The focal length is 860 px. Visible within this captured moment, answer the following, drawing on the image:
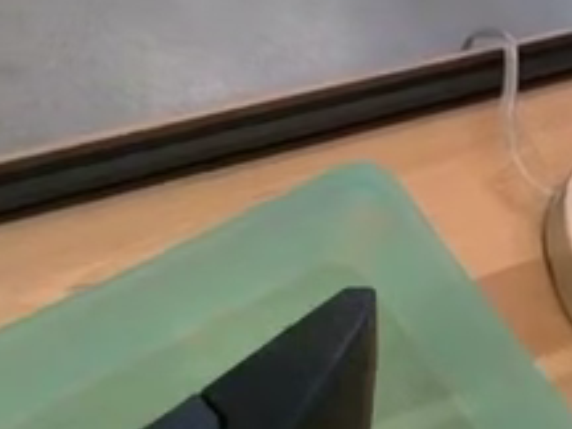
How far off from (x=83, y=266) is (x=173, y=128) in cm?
7.7

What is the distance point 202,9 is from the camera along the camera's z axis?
162.7 cm

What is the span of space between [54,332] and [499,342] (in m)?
0.173

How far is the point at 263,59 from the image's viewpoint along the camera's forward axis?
1.572 m

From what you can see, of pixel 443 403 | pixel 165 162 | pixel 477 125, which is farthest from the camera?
pixel 477 125

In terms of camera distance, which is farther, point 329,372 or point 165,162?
point 165,162

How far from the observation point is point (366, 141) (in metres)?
0.453

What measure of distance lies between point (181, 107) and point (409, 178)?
1089 millimetres

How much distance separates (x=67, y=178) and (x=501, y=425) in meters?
0.225

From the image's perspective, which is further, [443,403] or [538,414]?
[443,403]

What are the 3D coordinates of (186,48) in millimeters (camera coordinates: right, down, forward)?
(-171, -297, 1570)

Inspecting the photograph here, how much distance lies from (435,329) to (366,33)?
4.314 ft

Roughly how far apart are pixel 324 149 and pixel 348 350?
0.365 m

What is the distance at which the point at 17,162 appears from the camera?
410 mm

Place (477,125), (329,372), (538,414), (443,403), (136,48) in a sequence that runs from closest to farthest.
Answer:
(329,372)
(538,414)
(443,403)
(477,125)
(136,48)

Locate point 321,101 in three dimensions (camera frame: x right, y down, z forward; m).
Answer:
(0.020, -0.058, 0.445)

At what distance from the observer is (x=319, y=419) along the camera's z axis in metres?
0.077

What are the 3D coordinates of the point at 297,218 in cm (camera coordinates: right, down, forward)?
(0.6, 0.1, 36.9)

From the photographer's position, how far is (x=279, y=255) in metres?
0.386

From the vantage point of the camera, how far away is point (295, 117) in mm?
439

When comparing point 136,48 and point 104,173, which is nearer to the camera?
point 104,173

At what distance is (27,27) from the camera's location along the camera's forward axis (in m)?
1.561

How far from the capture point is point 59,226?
413 millimetres
